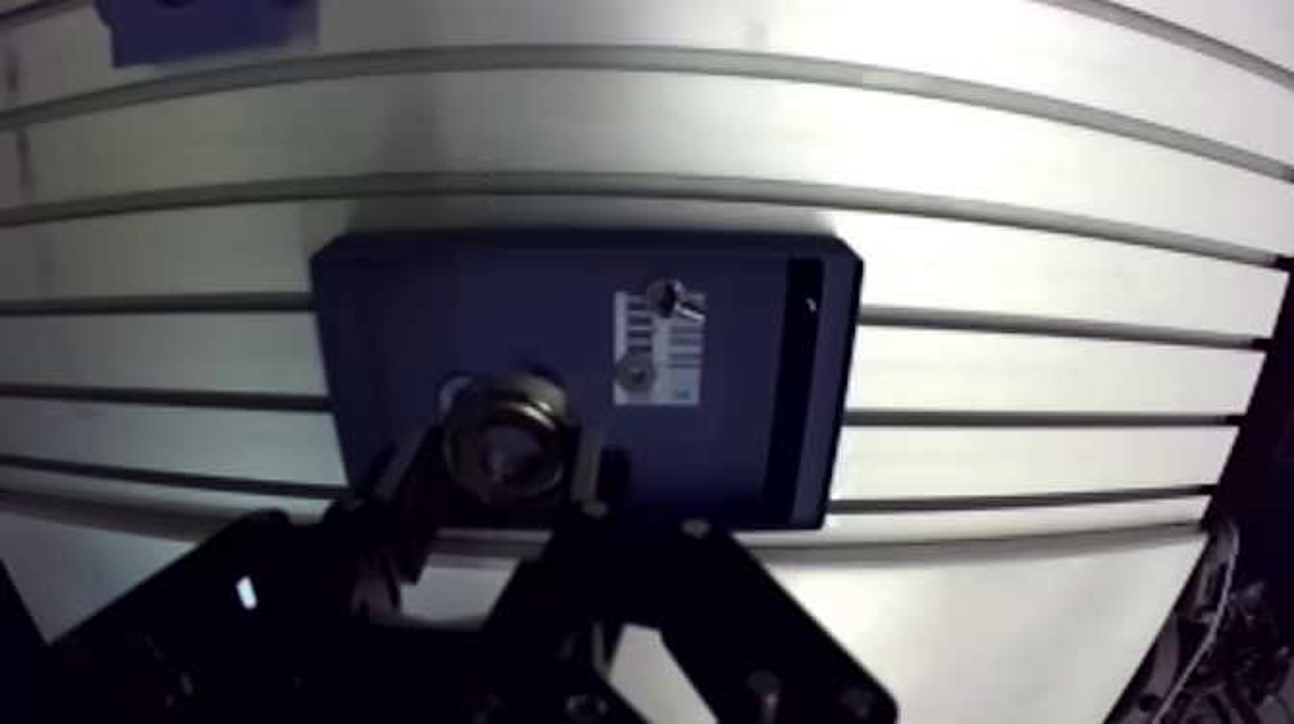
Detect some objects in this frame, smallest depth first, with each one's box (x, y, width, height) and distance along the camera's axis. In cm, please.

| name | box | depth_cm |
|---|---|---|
| metal screw | [643, 279, 62, 44] | 29.2 |
| purple plastic part | [312, 229, 551, 301] | 29.5 |
| metal screw | [614, 352, 43, 43] | 30.8 |

